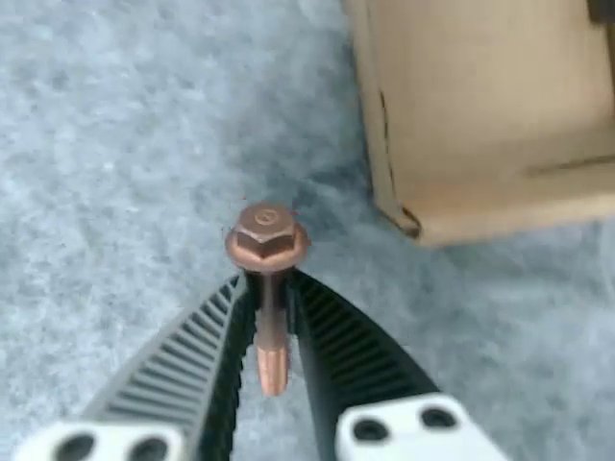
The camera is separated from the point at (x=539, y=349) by 14.6 centimeters.
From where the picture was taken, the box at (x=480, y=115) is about 13.4 centimeters away.
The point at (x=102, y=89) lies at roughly 13.5 centimeters from the camera.
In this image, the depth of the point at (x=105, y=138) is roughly 13.8 centimeters.
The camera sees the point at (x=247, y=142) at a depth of 13.7 centimeters.
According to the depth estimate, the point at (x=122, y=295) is 14.7 centimeters from the camera.
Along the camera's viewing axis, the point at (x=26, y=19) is 13.3 centimeters out.
